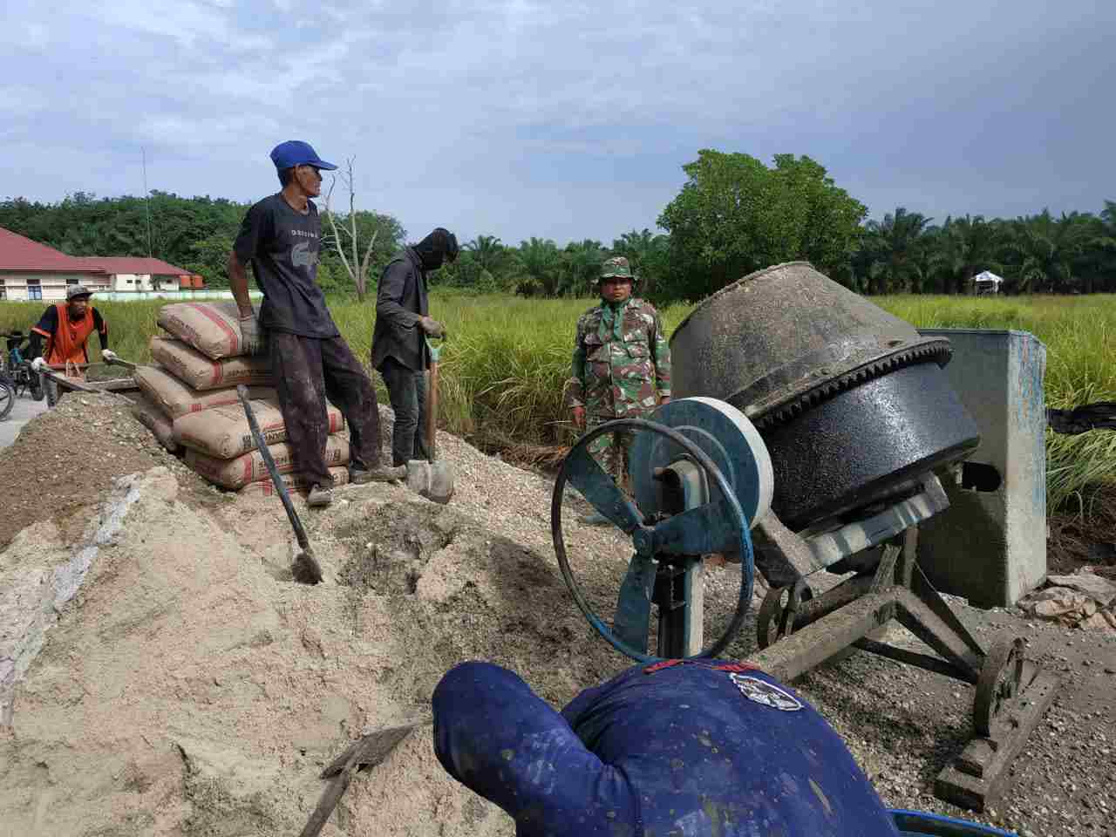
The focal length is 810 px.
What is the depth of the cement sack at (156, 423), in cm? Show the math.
Endpoints: (130, 396), (178, 449)
Real size ≈ 44.9 cm
Apparent size = √((178 - 130)² + (449 - 396)²) = 72 px
Distance = focal length · real size / apparent size = 810 · 44.9 / 72 = 505.1 cm
